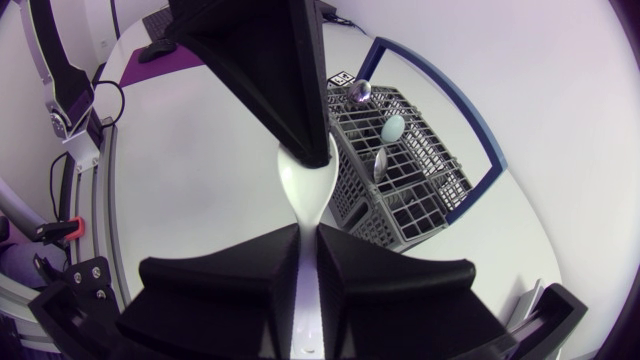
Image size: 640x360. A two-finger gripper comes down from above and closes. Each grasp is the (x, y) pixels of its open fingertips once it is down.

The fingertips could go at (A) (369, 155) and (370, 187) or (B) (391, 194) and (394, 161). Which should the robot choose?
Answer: A

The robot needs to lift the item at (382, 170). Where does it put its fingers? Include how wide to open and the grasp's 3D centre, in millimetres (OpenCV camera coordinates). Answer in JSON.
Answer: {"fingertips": [[356, 173], [389, 164]], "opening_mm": 41, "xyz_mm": [61, 0, 214]}

